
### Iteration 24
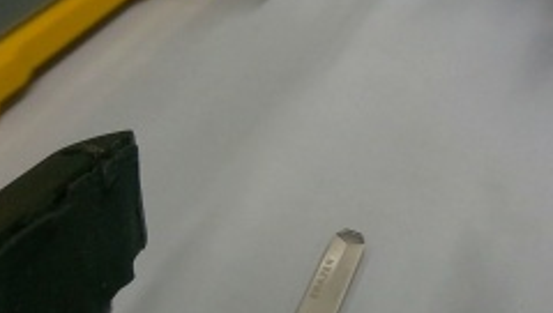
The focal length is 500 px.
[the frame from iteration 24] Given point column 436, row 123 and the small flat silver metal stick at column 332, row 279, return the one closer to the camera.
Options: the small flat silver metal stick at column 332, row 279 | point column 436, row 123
the small flat silver metal stick at column 332, row 279

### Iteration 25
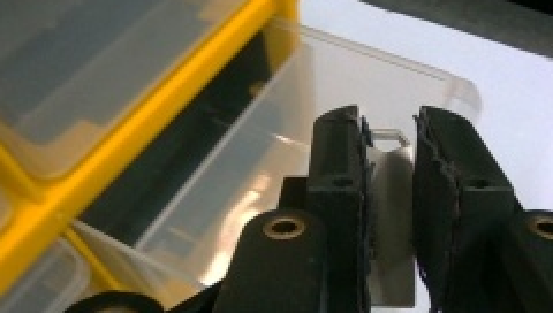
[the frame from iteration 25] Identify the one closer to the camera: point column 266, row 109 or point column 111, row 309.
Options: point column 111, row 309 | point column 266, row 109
point column 111, row 309
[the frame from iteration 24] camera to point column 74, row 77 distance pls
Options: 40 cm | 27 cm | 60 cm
27 cm
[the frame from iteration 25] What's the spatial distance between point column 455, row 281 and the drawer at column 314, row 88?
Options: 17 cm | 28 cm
17 cm
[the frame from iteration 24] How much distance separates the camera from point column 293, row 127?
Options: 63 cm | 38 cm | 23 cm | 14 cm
23 cm
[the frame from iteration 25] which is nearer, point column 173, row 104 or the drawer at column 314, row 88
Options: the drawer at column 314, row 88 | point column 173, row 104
point column 173, row 104
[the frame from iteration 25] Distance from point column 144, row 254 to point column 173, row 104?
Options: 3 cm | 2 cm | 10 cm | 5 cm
5 cm
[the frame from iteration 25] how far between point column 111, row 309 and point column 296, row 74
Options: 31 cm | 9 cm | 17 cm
17 cm
